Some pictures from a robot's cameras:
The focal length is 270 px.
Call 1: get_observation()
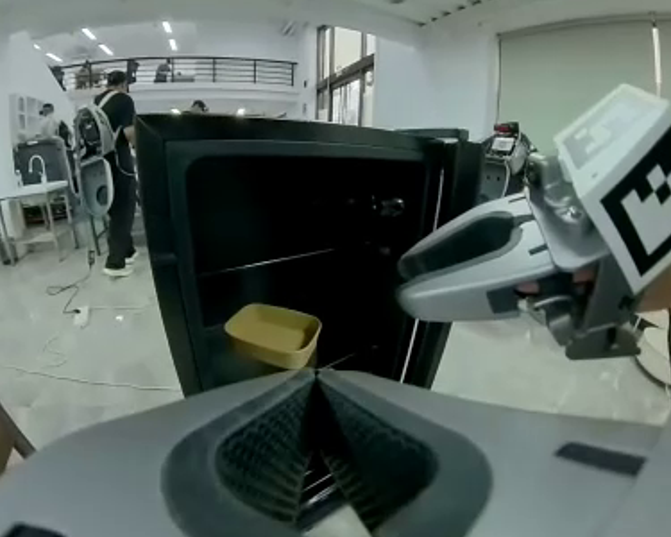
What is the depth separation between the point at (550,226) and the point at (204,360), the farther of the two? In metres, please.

~0.11 m

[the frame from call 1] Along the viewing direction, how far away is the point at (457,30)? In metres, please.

~2.52 m

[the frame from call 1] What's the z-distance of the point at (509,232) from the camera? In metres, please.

~0.18 m

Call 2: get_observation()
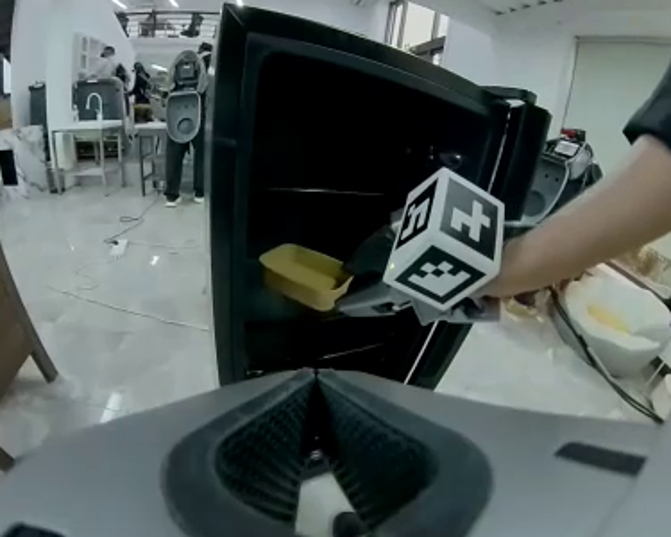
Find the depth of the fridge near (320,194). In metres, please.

~0.37 m

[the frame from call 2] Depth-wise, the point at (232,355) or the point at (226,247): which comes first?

the point at (226,247)

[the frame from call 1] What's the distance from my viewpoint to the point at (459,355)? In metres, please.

~1.48 m

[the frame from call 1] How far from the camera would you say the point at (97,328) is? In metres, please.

~1.32 m

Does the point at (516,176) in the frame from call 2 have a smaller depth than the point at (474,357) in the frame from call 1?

yep

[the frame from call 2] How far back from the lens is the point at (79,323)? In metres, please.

~0.99 m

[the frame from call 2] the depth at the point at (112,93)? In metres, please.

~2.08 m

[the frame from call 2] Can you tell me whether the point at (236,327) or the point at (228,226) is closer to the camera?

the point at (228,226)

